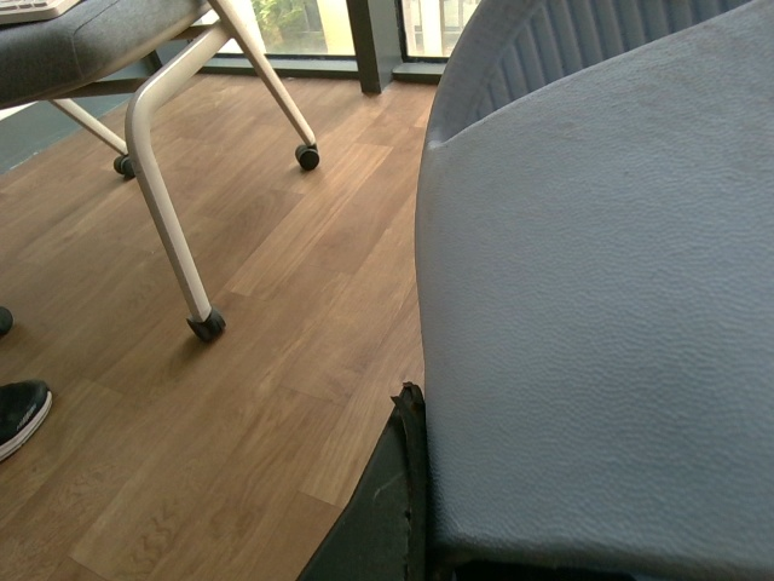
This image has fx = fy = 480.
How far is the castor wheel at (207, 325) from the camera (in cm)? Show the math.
Physical span ≈ 4.9 cm
Edge pixels: (194, 332), (223, 318)
Apparent span = √((223 − 194)² + (332 − 318)²) = 32 px
Depth = focal length × physical span ÷ apparent span = 480 × 4.9 ÷ 32 = 73.5 cm
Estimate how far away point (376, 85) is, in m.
1.374
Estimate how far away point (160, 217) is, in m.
0.639
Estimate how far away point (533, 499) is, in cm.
6.1
